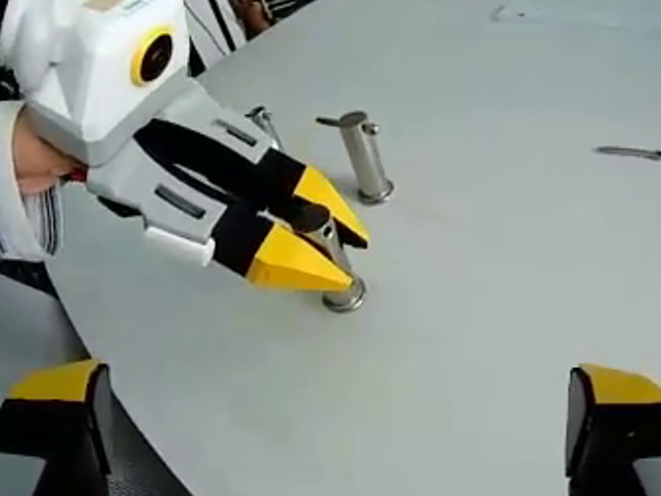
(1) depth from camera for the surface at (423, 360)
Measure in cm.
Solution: 20.5 cm.
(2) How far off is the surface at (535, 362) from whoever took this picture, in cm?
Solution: 18.2 cm.
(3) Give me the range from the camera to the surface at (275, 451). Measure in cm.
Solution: 19.4 cm.
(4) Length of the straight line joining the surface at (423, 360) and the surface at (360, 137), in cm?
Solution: 14.0 cm.
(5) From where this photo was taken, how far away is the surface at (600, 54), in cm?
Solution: 33.1 cm.
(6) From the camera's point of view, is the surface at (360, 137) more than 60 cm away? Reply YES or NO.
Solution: NO.
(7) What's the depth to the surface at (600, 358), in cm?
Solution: 16.8 cm.
